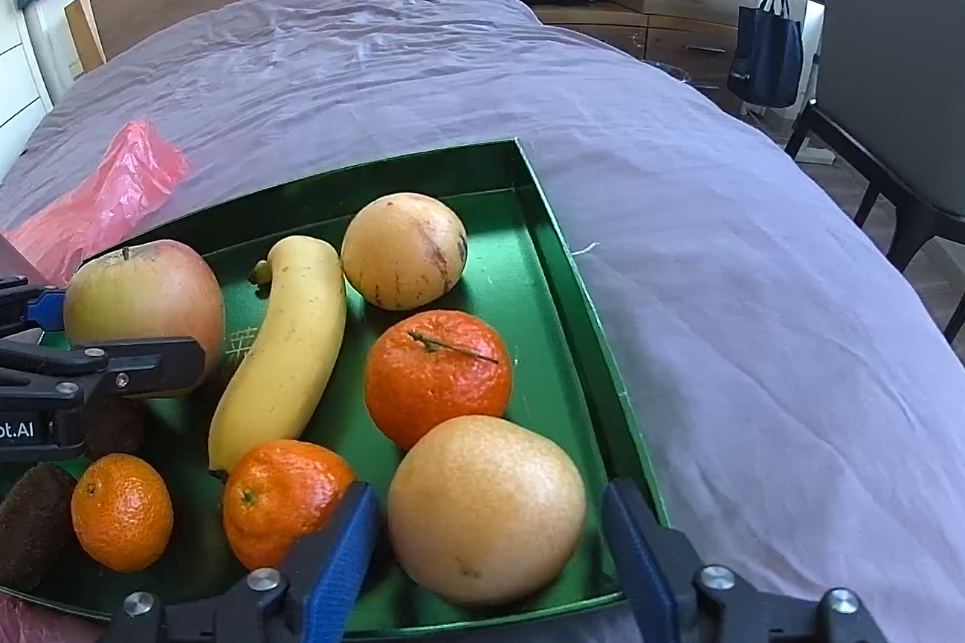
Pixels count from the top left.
Input: which of the banana and the yellow-orange grapefruit does the camera see from farther away
Output: the banana
Input: The pale melon-like fruit — how wide is it in reality in centimetres?
Output: 4.9 cm
Input: What's the length of the vector from the banana seen at (x=288, y=349) to the bed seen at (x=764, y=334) in centimetres?
Output: 18.1 cm
